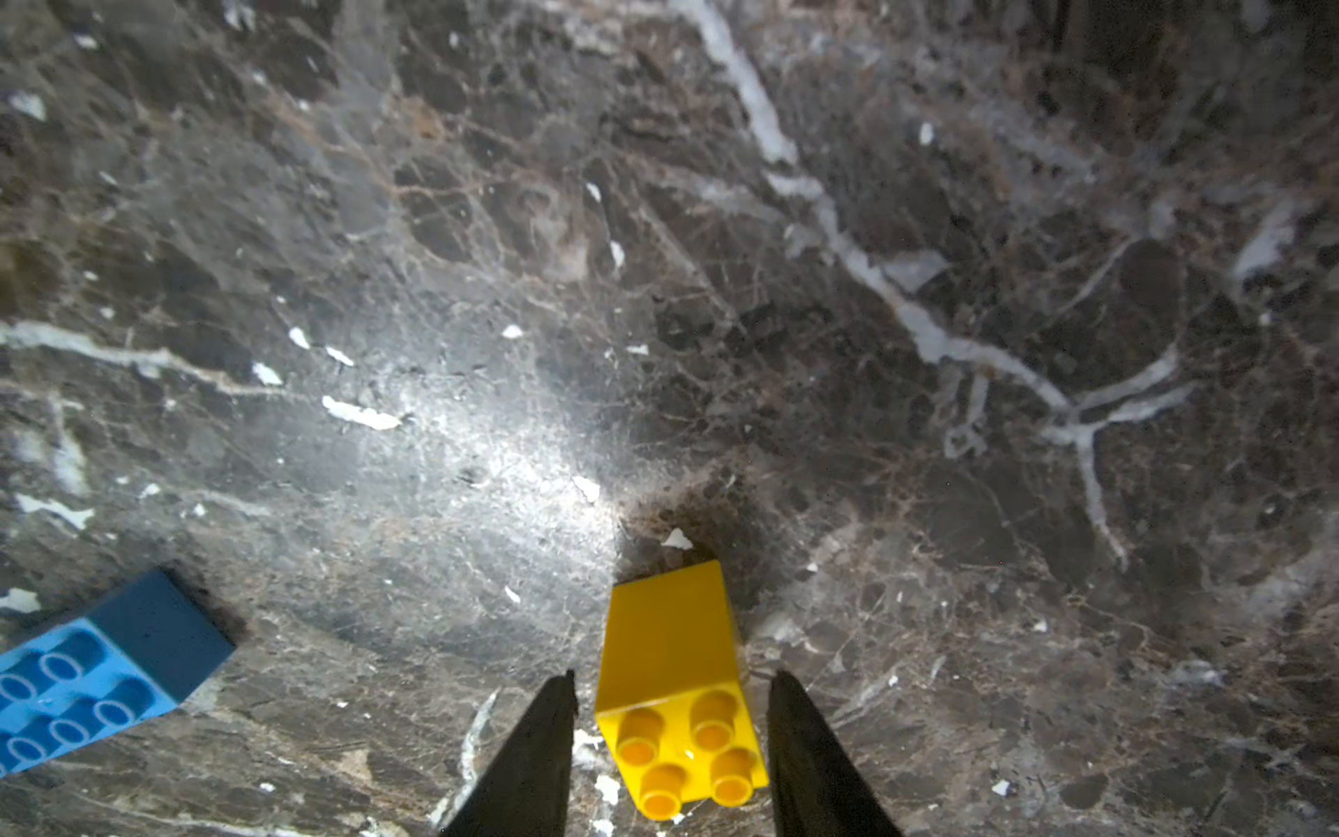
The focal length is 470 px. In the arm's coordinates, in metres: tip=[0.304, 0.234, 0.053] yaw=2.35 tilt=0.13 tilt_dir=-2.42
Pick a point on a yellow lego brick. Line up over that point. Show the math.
Yellow lego brick: pixel (678, 695)
Going straight down, the gripper lands at: (665, 665)
Gap right in the picture ≈ 0.002 m
Gap up in the picture ≈ -0.002 m
Picture right, in the arm's axes = (cos(yaw), sin(yaw)) = (cos(2.35), sin(2.35)) = (-0.703, 0.711)
Picture up, in the arm's axes = (-sin(yaw), cos(yaw)) = (-0.711, -0.703)
Move = gap right * picture right + gap up * picture up = 0.002 * (-0.703, 0.711) + (-0.002) * (-0.711, -0.703) = (0.000, 0.003) m
Goal = tip + move = (0.304, 0.234) + (0.000, 0.003) = (0.304, 0.237) m
Length of the move = sqrt(0.000^2 + 0.003^2) = 0.003 m
Lined up before the move (within 0.02 m)? 0.003 < 0.02, so yes
